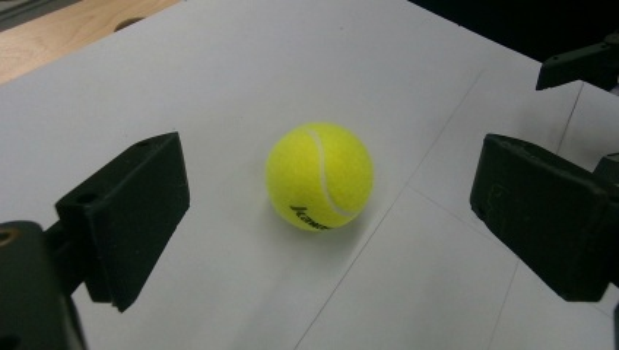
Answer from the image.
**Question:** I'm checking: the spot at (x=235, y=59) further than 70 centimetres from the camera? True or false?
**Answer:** false

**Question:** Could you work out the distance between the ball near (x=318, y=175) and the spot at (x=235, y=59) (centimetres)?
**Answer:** Straight line: 18.5 centimetres.

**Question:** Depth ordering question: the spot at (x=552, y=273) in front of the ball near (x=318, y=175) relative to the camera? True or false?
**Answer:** true

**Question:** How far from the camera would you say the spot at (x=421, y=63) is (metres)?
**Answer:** Estimated at 0.331 metres.

